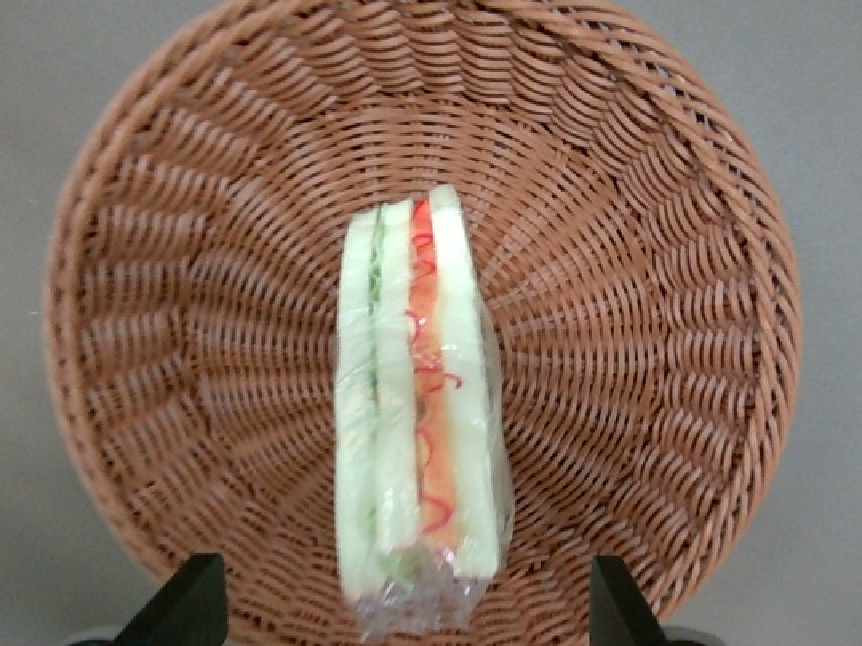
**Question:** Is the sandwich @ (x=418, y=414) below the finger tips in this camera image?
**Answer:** No

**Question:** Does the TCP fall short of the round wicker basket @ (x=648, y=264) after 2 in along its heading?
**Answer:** Yes

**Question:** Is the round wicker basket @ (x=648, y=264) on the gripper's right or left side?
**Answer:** Right

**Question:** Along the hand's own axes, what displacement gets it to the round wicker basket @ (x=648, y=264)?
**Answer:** 9.5 cm right, 7.8 cm up, 11.8 cm forward

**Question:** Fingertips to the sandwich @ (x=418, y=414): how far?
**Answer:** 4.5 cm

